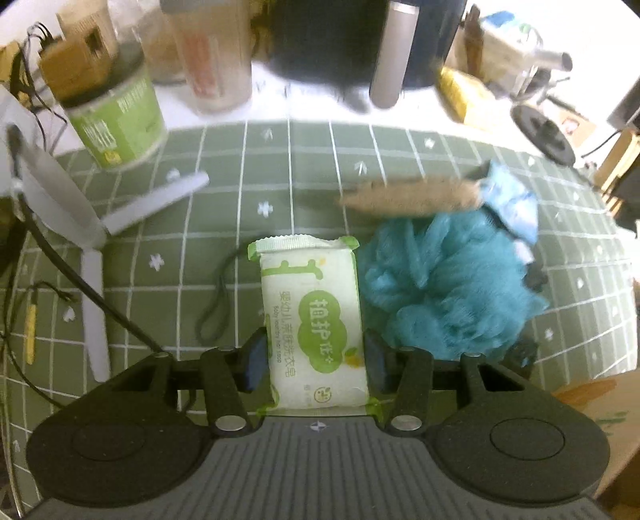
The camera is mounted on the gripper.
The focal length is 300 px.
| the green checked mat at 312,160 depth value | 0.293 meters. |
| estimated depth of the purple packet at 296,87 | Not found. |
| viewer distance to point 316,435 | 0.059 meters. |
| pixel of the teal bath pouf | 444,288 |
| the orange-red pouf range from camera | Not found. |
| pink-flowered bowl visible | 0. |
